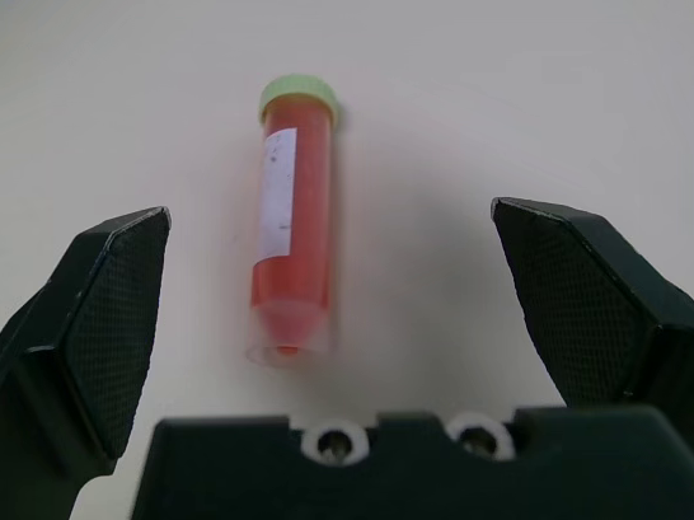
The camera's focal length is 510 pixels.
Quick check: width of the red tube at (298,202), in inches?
About 0.9 in.
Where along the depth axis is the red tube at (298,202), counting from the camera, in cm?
About 17.0 cm.
